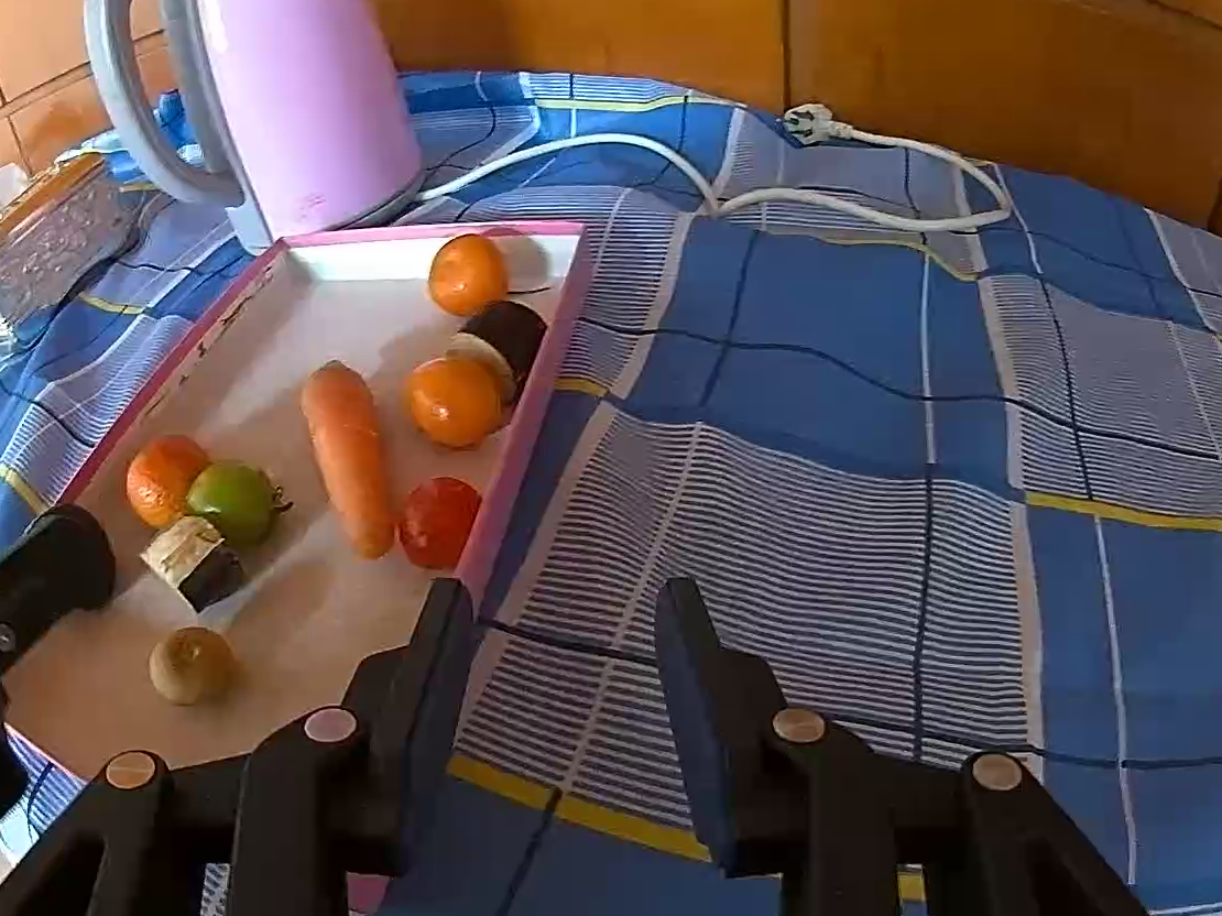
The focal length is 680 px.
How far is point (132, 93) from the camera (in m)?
0.28
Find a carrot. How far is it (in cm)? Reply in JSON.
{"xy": [335, 399], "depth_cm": 25.2}
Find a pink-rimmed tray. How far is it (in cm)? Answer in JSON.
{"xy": [311, 608], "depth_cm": 21.3}
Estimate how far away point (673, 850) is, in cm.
14.8
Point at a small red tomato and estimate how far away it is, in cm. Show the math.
Position in the image: (439, 513)
Edge pixels: (418, 565), (453, 477)
Span in the image = √((453 − 418)² + (565 − 477)²) = 95 px
True span ≈ 3.1 cm
Distance from the camera = focal length × true span ÷ span in the image = 680 × 3.1 ÷ 95 = 22.2 cm
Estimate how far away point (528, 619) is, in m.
0.21
